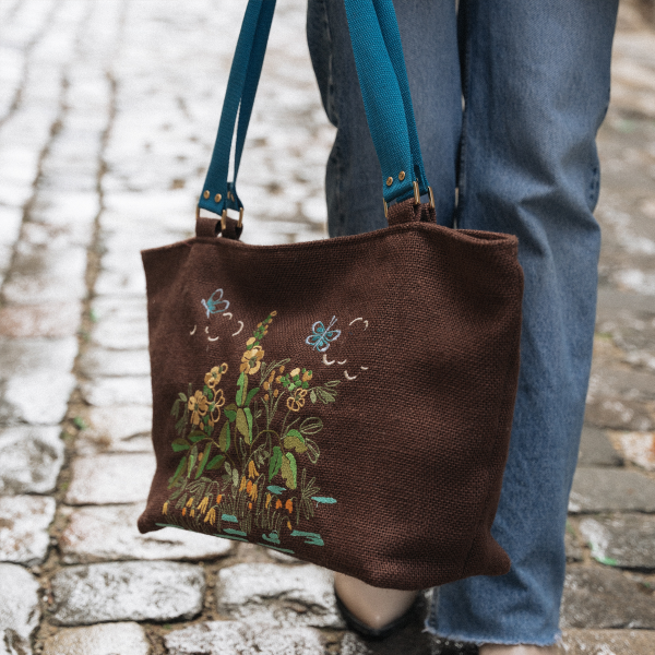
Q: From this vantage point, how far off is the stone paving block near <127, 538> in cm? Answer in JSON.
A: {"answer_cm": 155}
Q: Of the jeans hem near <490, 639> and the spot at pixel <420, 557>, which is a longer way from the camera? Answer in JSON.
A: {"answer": "jeans hem near <490, 639>"}
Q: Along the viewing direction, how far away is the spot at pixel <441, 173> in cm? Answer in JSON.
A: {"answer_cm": 129}
